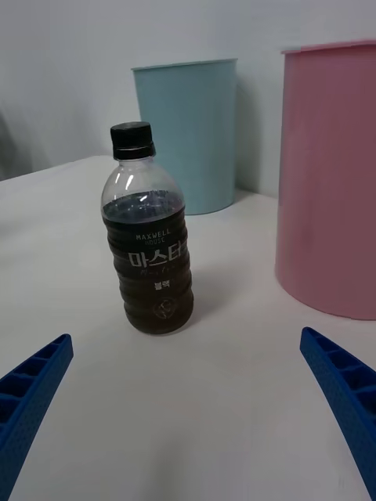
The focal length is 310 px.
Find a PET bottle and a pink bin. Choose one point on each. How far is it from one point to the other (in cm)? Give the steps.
PET bottle: at (148, 250), depth ≈ 24.0 cm
Pink bin: at (329, 173), depth ≈ 23.2 cm
Difference across the image ≈ 15.0 cm
Depth difference = 24.0 - 23.2 = 0.8 cm
Straight-line distance = √(difference across the image² + depth difference²) = √(15.0² + 0.8²) = 15.0 cm
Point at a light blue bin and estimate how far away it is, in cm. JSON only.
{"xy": [193, 128], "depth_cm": 44.2}
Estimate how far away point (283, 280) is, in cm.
33.1
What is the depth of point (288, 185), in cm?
27.7
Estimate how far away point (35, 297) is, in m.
0.359
